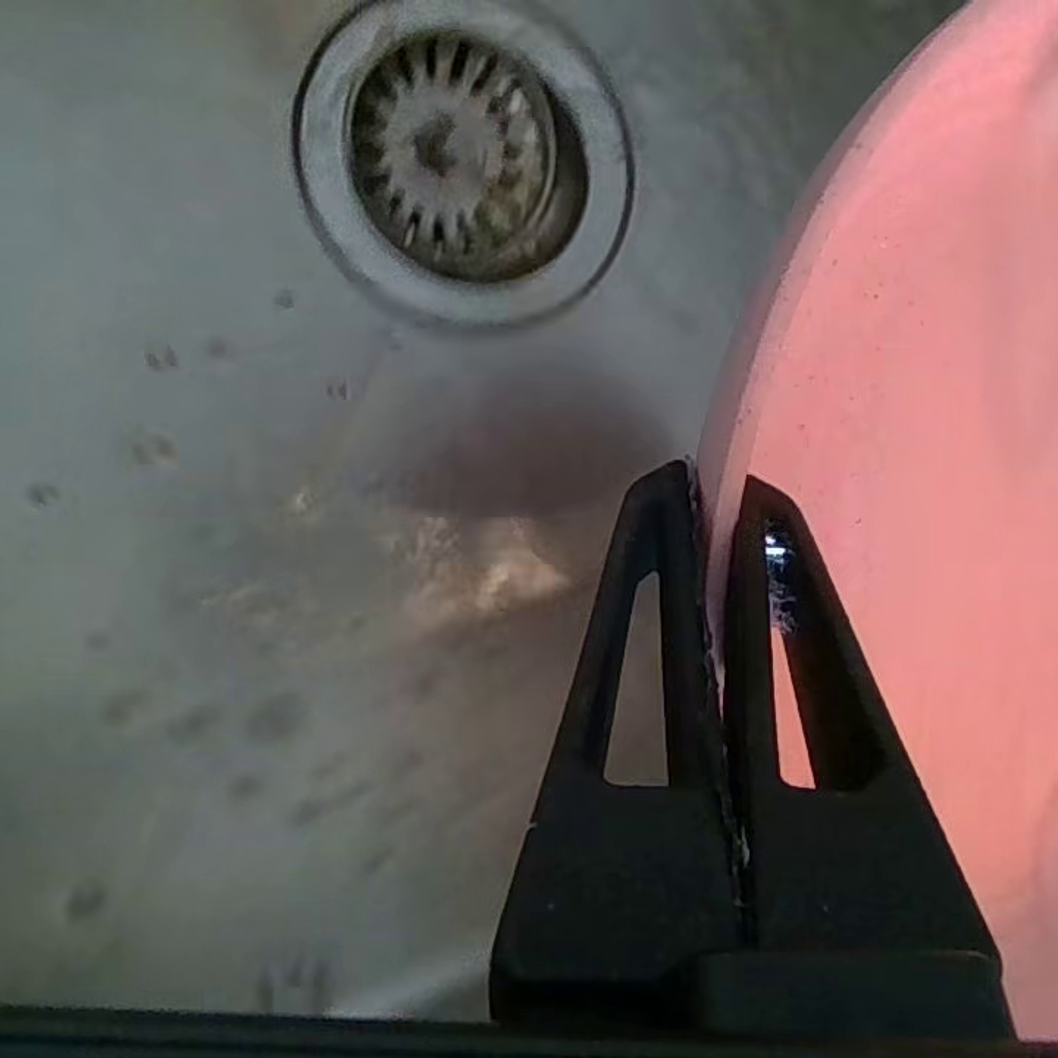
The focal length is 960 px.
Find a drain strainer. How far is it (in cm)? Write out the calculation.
Position in the image: (456, 127)
Opposite edges: (297, 161), (628, 161)
Size in pixels = 628 - 297 = 331 px
Physical size: about 10.6 cm
Depth = focal length * physical size / size in pixels = 960 * 10.6 / 331 = 30.7 cm
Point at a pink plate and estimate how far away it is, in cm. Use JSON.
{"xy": [1049, 379], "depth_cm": 17.7}
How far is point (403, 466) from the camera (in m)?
0.29
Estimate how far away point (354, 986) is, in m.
0.29
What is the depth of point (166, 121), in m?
0.27
